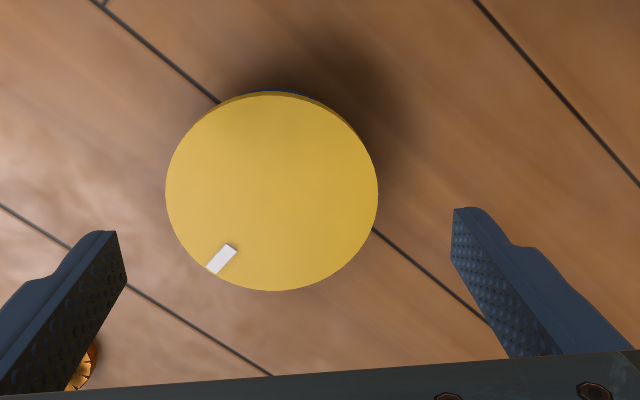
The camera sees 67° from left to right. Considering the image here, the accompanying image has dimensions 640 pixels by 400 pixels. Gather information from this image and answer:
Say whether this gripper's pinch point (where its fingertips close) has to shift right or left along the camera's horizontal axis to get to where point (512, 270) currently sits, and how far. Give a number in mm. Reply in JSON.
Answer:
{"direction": "right", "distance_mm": 60}

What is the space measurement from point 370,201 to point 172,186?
0.091 meters

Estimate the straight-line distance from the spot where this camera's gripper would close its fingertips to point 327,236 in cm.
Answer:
7.1

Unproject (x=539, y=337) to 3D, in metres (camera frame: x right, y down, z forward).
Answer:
(0.048, 0.030, 0.105)

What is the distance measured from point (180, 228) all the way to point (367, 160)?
0.093 meters

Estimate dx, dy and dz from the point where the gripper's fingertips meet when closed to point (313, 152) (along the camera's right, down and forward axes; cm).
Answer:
(0.8, -3.6, 5.2)

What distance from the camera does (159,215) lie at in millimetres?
266

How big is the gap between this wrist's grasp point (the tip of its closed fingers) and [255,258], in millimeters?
76

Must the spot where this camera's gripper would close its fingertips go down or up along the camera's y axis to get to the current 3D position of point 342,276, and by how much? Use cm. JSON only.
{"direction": "down", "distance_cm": 3.1}

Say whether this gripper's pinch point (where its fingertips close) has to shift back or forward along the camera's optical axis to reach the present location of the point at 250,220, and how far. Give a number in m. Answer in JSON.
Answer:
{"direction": "forward", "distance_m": 0.063}

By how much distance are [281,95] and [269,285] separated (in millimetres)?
95

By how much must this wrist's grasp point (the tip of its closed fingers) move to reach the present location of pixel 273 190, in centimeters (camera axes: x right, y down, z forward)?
(-1.1, -2.0, 5.8)

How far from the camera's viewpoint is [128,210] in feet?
0.864

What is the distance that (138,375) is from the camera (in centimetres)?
30.8

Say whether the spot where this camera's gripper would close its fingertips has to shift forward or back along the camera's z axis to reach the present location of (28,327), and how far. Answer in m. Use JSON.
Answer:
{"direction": "back", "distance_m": 0.052}

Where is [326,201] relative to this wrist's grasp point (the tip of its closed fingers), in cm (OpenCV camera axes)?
(1.4, -1.4, 6.2)

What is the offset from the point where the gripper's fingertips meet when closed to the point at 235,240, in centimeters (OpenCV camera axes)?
(-3.0, 0.4, 6.7)

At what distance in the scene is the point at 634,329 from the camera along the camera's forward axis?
0.318 m

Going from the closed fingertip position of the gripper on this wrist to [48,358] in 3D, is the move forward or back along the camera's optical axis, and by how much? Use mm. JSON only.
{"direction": "back", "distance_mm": 50}

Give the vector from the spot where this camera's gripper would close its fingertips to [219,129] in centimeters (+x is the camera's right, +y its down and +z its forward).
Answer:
(-3.3, -4.6, 4.5)
